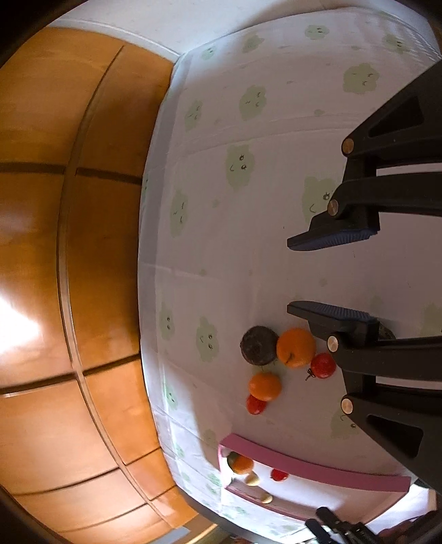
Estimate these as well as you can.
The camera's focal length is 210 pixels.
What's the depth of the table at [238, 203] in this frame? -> The depth is 24.1 centimeters.
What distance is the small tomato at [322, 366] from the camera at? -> Around 17.3 centimeters.
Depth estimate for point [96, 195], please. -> Roughly 29.9 centimeters.
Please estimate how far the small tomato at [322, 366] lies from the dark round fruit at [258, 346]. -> I'd say 7.0 centimeters.
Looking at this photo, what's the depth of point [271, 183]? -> Maybe 21.4 centimeters.
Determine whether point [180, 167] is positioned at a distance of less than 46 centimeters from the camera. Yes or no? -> Yes
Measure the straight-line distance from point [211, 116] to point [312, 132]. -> About 17.3 centimeters, straight-line.
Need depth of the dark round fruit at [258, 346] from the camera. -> That's 21.1 centimeters.
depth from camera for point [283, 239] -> It's about 21.2 centimeters away.
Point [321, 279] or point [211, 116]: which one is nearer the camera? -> I'd say point [321, 279].
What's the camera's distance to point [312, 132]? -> Around 17.8 centimeters.
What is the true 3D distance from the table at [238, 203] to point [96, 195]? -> My estimate is 27.4 centimeters.
